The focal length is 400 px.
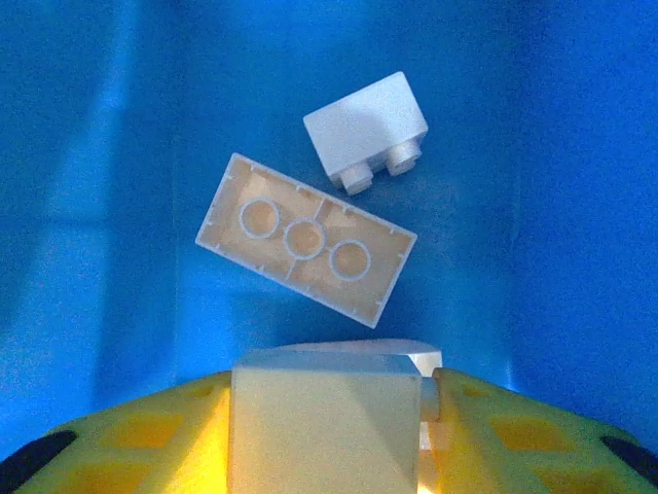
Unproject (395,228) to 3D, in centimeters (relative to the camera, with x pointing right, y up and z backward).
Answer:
(2.0, 0.5, -12.1)

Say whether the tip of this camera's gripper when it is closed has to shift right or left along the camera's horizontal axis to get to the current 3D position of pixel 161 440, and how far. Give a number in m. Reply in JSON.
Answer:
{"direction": "left", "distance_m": 0.031}

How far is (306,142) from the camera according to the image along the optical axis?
0.487ft

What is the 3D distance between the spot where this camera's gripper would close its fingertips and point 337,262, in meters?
0.044

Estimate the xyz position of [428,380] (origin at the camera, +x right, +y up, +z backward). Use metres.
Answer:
(0.022, -0.029, -0.087)

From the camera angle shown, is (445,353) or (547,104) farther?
(445,353)

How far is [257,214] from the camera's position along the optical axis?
0.129 metres

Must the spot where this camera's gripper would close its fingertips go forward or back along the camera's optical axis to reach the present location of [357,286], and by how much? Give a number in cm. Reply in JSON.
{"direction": "forward", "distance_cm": 3.2}

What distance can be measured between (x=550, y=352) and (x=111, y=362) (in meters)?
0.129

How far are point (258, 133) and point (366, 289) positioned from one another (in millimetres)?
72

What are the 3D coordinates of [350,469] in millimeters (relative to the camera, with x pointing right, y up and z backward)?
(4, -43, -77)

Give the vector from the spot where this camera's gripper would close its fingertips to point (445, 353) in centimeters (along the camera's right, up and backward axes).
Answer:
(4.0, -0.4, -5.0)

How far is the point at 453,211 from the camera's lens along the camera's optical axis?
0.143 meters

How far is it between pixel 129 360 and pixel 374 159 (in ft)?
0.334

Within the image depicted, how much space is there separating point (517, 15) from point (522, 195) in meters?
0.063

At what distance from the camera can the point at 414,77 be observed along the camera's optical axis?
14.4 centimetres

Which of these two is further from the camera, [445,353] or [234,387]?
[445,353]

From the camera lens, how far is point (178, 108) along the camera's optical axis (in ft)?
0.504

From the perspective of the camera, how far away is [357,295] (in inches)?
4.94

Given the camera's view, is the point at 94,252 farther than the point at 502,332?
No

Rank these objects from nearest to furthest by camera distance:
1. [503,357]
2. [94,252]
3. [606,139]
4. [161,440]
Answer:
1. [161,440]
2. [606,139]
3. [94,252]
4. [503,357]

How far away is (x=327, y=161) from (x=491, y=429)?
3.11 inches

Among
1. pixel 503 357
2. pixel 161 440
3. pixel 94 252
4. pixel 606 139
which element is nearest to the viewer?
pixel 161 440

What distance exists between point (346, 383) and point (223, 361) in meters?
0.091

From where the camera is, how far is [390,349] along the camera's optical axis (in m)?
0.132

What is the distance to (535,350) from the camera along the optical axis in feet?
0.401

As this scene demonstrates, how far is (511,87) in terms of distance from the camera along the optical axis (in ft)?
0.458
